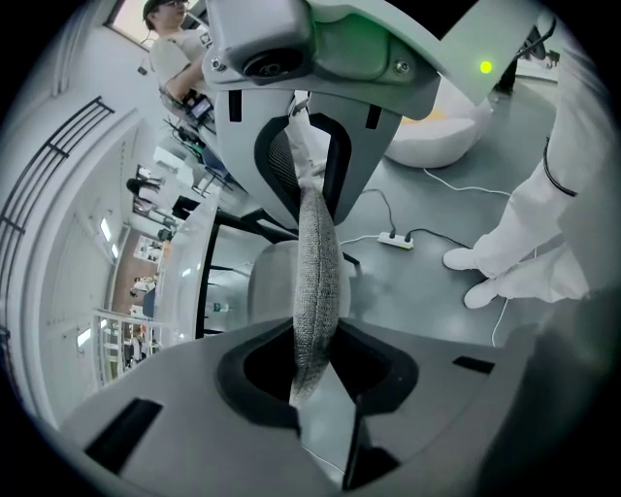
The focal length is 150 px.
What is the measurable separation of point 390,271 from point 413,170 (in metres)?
0.709

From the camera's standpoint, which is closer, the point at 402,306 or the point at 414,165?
the point at 402,306

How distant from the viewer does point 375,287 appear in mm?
742

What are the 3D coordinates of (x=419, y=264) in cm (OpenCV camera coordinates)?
(55.2, 9.5, 65.1)

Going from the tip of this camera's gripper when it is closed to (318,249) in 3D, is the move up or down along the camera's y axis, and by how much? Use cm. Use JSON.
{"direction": "up", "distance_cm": 5.1}

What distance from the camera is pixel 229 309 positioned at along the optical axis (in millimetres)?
1409

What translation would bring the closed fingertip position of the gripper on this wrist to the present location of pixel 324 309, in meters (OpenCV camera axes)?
(-0.001, -0.016, -0.029)

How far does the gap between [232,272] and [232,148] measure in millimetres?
1832

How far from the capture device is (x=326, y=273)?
3.53 inches

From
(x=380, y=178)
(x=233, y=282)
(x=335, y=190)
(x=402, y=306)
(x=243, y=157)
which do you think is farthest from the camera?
(x=233, y=282)

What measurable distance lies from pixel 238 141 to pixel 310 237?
0.067 m

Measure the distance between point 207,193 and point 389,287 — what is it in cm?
342.5

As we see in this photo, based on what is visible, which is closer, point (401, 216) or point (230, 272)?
point (401, 216)

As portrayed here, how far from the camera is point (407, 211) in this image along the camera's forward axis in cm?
76.8

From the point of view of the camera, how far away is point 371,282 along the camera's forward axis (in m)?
0.762

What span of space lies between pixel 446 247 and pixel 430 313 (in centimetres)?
34.4

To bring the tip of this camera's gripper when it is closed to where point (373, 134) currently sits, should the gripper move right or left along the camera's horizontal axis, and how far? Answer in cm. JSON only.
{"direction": "right", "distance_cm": 2.0}

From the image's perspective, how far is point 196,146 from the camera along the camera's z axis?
1.881 meters

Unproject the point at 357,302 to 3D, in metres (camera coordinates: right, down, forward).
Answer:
(0.252, 0.314, 0.766)

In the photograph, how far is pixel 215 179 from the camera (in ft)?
8.337

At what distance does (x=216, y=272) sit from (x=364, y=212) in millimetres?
1980

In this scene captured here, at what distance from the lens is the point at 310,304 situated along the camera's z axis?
0.081m

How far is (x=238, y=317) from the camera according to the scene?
1.299 m

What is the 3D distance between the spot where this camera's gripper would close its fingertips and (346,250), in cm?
82.2

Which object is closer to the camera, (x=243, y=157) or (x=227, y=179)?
(x=243, y=157)

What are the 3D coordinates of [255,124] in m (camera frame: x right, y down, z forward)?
(-0.024, -0.051, 0.048)

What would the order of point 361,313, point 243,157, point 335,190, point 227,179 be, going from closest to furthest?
point 243,157
point 335,190
point 361,313
point 227,179
